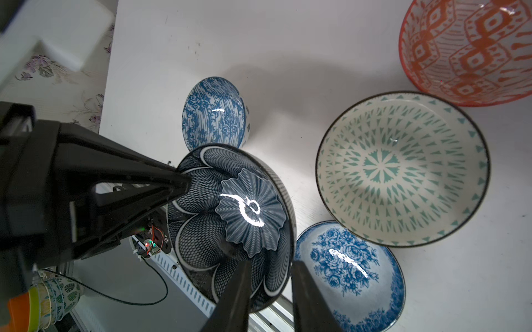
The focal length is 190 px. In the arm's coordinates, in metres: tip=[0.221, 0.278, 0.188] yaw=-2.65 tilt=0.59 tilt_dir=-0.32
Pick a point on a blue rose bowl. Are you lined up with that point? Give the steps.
Blue rose bowl: pixel (215, 121)
Going straight down, the gripper lands at: (285, 248)
Error right in the image: about -0.175 m
Error up in the image: about 0.108 m
Image right, in the arm's axes = (cos(yaw), sin(yaw)) = (cos(-2.65), sin(-2.65)) = (-0.882, -0.472)
Image up, in the arm's axes = (-sin(yaw), cos(yaw)) = (0.472, -0.882)
Move = error right * image right + error up * image up = -0.175 * (-0.882, -0.472) + 0.108 * (0.472, -0.882) = (0.205, -0.013) m
Goal = tip + move = (0.221, 0.278) + (0.205, -0.013) = (0.426, 0.265) m
Distance to move = sqrt(0.205^2 + (-0.013)^2) = 0.205 m
Lined up (within 0.02 m)? 0.205 >= 0.02, so no
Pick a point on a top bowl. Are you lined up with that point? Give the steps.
Top bowl: pixel (403, 158)
Going straight down, the gripper lands at: (285, 248)
Error right in the image: about 0.082 m
Error up in the image: about 0.054 m
Image right, in the arm's axes = (cos(yaw), sin(yaw)) = (cos(-2.65), sin(-2.65)) = (-0.882, -0.472)
Image up, in the arm's axes = (-sin(yaw), cos(yaw)) = (0.472, -0.882)
Move = error right * image right + error up * image up = 0.082 * (-0.882, -0.472) + 0.054 * (0.472, -0.882) = (-0.047, -0.086) m
Goal = tip + move = (0.221, 0.278) + (-0.047, -0.086) = (0.174, 0.192) m
Distance to move = sqrt((-0.047)^2 + (-0.086)^2) = 0.098 m
Lined up (within 0.02 m)? 0.098 >= 0.02, so no
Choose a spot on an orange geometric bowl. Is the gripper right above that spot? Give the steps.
Orange geometric bowl: pixel (466, 40)
Going straight down, the gripper lands at: (285, 248)
Error right in the image: about 0.136 m
Error up in the image: about 0.162 m
Image right, in the arm's axes = (cos(yaw), sin(yaw)) = (cos(-2.65), sin(-2.65)) = (-0.882, -0.472)
Image up, in the arm's axes = (-sin(yaw), cos(yaw)) = (0.472, -0.882)
Move = error right * image right + error up * image up = 0.136 * (-0.882, -0.472) + 0.162 * (0.472, -0.882) = (-0.043, -0.207) m
Goal = tip + move = (0.221, 0.278) + (-0.043, -0.207) = (0.178, 0.071) m
Distance to move = sqrt((-0.043)^2 + (-0.207)^2) = 0.211 m
Lined up (within 0.02 m)? 0.211 >= 0.02, so no
